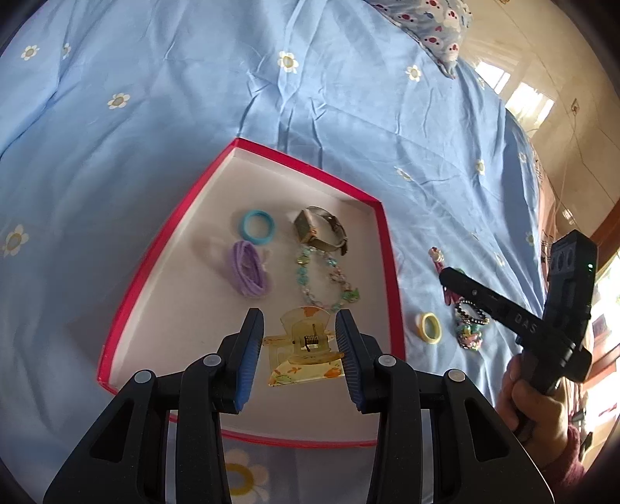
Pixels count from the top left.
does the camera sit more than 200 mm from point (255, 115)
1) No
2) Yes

2) Yes

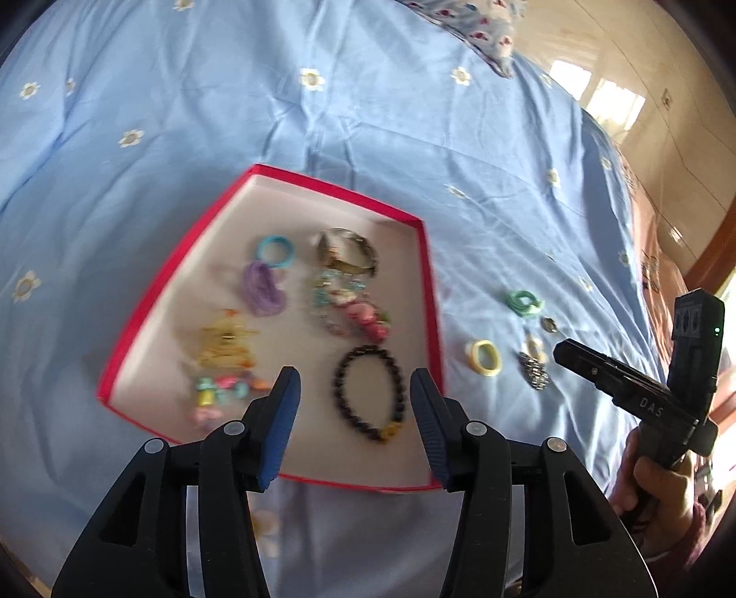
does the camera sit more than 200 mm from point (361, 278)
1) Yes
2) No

1) Yes

